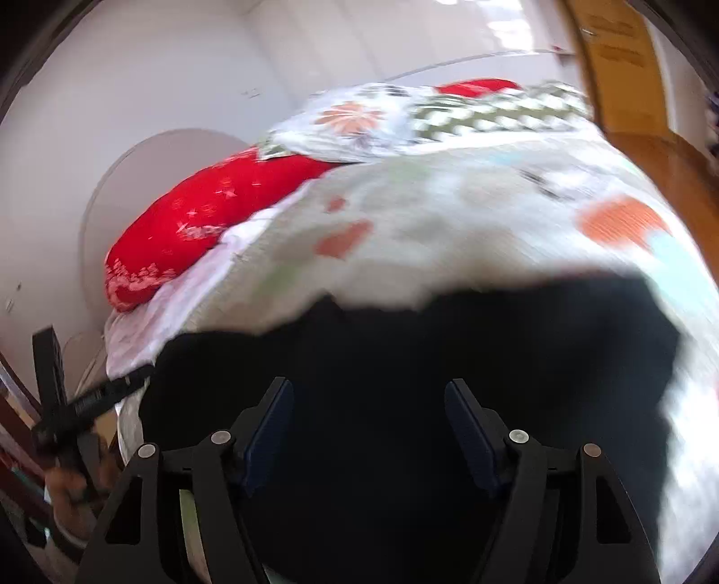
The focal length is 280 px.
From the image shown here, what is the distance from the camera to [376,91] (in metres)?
0.645

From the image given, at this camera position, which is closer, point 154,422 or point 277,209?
point 154,422

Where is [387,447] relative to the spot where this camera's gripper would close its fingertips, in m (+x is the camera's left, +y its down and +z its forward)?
(-0.013, 0.052, 0.031)

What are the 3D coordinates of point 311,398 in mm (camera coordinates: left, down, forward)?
(43, 71, 210)

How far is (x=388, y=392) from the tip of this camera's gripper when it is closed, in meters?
0.062

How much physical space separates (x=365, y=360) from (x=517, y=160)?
1.286ft

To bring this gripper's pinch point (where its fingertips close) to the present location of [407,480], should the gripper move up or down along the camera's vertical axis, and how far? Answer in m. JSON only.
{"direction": "down", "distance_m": 0.066}

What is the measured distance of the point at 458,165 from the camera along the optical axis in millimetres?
406

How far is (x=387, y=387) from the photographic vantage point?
0.188 metres

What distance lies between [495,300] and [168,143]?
77.39 inches

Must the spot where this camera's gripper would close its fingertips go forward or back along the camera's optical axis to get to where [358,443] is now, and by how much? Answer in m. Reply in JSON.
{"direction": "forward", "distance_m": 0.041}

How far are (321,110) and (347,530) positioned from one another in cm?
86.1

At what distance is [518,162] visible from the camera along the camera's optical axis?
34.0cm

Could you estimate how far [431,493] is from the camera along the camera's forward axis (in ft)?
0.432

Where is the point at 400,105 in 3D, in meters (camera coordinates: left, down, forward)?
(-0.101, -0.578, 0.630)

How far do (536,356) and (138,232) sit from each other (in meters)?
0.989

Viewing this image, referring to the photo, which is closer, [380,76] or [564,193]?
[564,193]

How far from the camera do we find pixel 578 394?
0.405 ft

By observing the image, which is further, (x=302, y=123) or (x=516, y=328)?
(x=302, y=123)

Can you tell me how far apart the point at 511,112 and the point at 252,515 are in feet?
2.387

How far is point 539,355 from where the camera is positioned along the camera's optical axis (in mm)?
152

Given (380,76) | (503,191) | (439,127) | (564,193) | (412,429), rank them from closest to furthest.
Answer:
1. (412,429)
2. (564,193)
3. (503,191)
4. (439,127)
5. (380,76)

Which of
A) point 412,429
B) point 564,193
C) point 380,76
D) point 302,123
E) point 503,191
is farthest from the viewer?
point 380,76

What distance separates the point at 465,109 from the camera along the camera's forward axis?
0.460m

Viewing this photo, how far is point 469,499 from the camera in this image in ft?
0.394

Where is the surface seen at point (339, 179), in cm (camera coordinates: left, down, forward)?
(5.8, -28.9, 57.1)

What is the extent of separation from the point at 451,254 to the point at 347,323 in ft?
0.408
